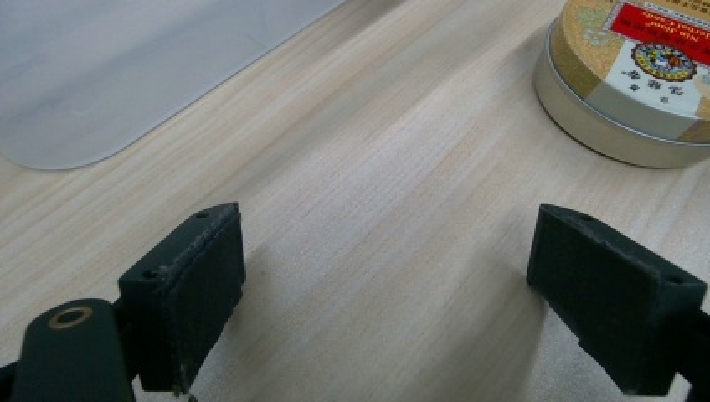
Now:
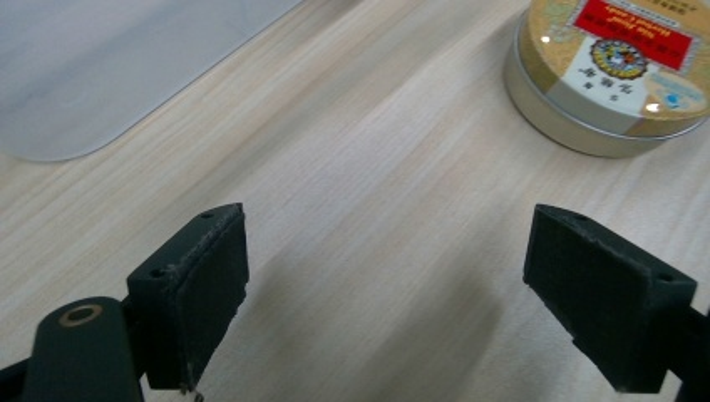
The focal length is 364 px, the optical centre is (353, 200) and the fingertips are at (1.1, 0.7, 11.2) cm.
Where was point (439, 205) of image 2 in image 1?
[474, 218]
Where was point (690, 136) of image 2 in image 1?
out of view
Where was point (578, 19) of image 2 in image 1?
[614, 24]
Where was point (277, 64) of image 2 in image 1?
[297, 75]
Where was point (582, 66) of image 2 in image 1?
[625, 69]
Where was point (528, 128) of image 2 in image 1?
[565, 138]
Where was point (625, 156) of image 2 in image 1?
[675, 167]
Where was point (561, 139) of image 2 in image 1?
[603, 149]
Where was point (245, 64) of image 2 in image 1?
[264, 74]
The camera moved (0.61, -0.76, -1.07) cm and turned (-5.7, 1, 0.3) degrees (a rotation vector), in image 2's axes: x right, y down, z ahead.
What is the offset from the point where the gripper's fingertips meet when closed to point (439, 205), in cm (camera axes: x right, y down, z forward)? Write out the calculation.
Match in image 1: (474, 218)
Lens distortion: small
Without the rotation = (474, 218) rotated by (5.7, -1, -0.3) degrees = (467, 181)
Shift in x = 467 - 439 = 28 px
Pixels from centre = 467 - 353 = 114 px
Depth = (focal length · move right - pixels from centre · move ahead) / shift = (364 · 0.61 - 114 · (-1.07)) / 28 = (222.04 - (-121.98)) / 28 = 344.02 / 28 = 12.3 cm
Right of the camera = (x - centre x) · depth / focal length = (439 - 353) · 12.3 / 364 = 2.9 cm
Down from the camera = (y - centre y) · depth / focal length = (205 - 200) · 12.3 / 364 = 0.2 cm
From the fingertips = (right, down, depth) - fingertips = (2.9, 0.2, 12.3) - (1.1, 0.7, 11.2) = (1.8, -0.5, 1.1) cm
Between the fingers? maybe
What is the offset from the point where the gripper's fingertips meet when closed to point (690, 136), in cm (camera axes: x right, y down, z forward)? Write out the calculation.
Match in image 1: out of view, so can't triangulate
Estimated depth ≈ 13.6 cm
Right of the camera ≈ 12.8 cm
Down from the camera ≈ -2.4 cm
From the fingertips = (right, down, depth) - fingertips = (12.8, -2.4, 13.6) - (1.1, 0.7, 11.2) = (11.7, -3.1, 2.4) cm
Between the fingers? no
